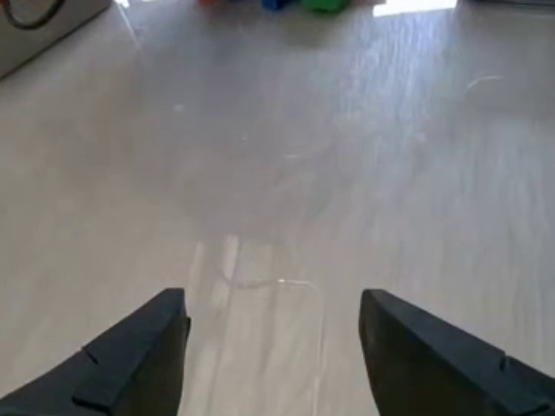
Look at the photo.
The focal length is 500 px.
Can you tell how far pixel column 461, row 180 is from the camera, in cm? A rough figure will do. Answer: 29 cm
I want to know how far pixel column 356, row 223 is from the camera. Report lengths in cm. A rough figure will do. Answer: 28 cm
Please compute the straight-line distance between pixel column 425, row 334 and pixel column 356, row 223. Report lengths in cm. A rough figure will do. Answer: 19 cm
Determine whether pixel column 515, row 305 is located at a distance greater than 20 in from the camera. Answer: no
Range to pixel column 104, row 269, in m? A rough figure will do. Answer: 0.27 m
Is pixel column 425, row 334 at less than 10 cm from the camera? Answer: yes
